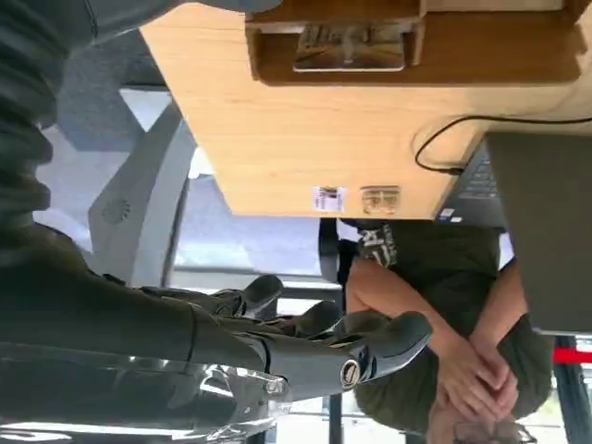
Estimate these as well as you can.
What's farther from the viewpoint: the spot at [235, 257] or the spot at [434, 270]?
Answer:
the spot at [235, 257]
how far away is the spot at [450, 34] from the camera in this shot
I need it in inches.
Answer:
9.7 inches
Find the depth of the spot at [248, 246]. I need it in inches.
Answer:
115.5 inches
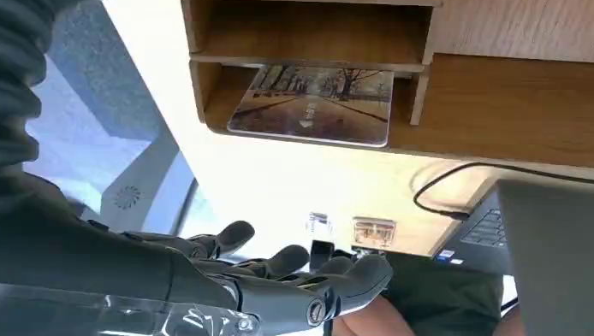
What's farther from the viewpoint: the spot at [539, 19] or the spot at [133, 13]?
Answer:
the spot at [133, 13]
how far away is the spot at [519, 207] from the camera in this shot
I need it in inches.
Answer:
14.7 inches
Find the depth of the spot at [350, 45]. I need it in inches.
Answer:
6.2 inches
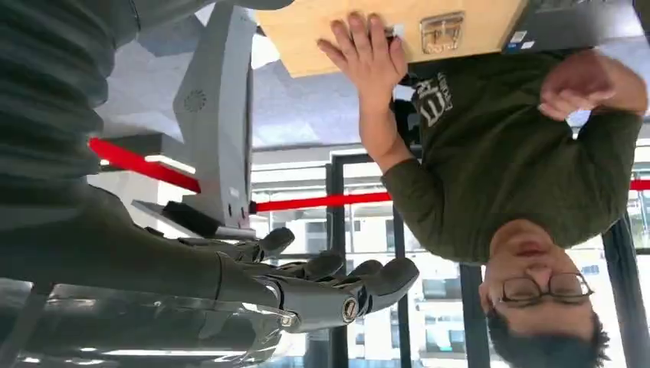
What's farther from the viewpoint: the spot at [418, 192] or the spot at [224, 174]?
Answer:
the spot at [224, 174]
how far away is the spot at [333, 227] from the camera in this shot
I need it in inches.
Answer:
142.5 inches
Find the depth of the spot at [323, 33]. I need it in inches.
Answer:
19.7 inches
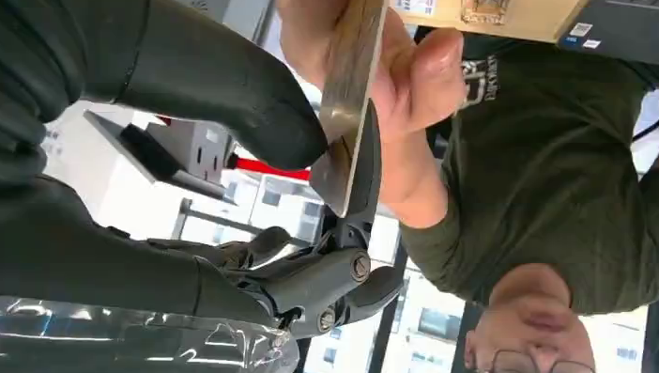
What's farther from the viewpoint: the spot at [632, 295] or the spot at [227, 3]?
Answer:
the spot at [227, 3]
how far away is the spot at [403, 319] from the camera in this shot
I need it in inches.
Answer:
140.6 inches
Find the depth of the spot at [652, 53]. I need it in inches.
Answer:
19.0 inches
